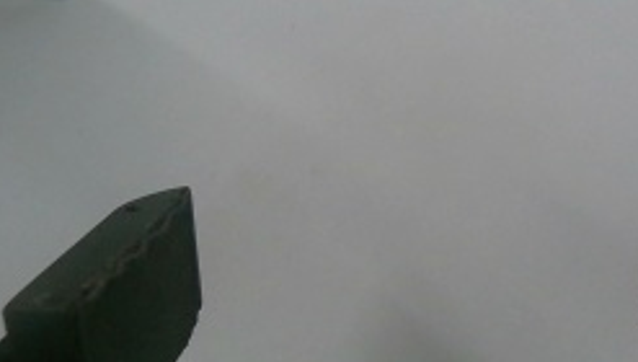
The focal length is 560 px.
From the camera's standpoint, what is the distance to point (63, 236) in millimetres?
167

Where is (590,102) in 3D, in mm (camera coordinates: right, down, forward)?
(93, -27, 185)

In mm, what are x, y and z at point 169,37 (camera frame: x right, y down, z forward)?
(-53, -52, 208)

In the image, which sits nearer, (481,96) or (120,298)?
(120,298)

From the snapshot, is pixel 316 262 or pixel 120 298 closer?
pixel 120 298

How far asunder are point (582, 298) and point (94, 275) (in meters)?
0.128

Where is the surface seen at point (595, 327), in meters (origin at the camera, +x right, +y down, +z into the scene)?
(0.075, 0.040, 0.145)

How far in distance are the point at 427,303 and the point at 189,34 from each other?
0.420ft

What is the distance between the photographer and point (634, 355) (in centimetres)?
14.0

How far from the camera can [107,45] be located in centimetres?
20.7

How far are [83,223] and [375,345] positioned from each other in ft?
0.298

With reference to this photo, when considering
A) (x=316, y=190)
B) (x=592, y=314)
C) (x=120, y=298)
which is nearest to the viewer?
(x=120, y=298)

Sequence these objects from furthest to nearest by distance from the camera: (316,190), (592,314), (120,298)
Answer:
1. (316,190)
2. (592,314)
3. (120,298)

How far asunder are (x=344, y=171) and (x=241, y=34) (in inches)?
2.75

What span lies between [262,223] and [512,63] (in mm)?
105

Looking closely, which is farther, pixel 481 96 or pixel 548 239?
pixel 481 96

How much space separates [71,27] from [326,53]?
0.306 feet

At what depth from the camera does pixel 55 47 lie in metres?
0.207

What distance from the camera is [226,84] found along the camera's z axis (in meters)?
0.195

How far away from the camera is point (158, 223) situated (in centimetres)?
8.6

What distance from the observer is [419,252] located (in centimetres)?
15.9

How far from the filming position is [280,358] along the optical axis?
0.146 meters

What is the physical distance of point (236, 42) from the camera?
20.5cm
